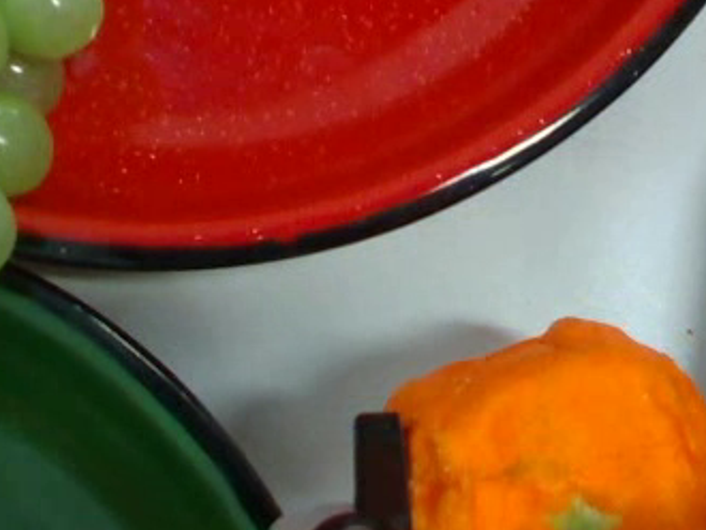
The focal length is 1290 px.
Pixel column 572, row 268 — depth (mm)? About 252mm from the camera.
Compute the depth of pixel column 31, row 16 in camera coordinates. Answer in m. The camera is 0.222m from pixel column 31, row 16.
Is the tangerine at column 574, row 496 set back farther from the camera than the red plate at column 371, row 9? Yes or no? no
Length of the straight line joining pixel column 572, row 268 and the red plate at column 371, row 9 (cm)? The distance is about 6.5cm.
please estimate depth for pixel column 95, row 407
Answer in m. 0.229m.
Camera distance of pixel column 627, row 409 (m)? It's 0.185m away.
